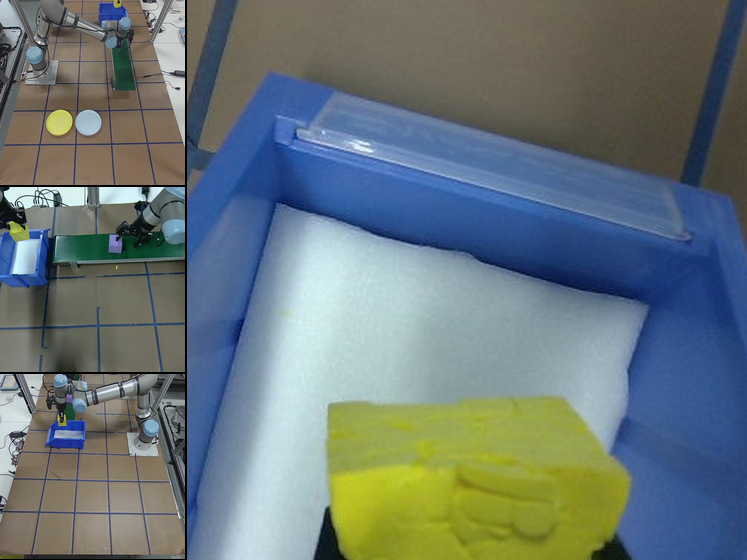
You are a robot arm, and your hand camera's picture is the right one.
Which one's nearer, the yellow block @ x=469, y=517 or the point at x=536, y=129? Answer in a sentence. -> The nearer one is the yellow block @ x=469, y=517.
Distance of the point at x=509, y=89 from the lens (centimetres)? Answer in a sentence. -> I'd say 33.1 cm.
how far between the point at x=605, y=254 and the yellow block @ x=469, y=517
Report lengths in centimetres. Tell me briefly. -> About 17.1 cm, straight-line.
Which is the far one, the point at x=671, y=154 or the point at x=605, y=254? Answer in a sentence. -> The point at x=671, y=154 is the farther one.
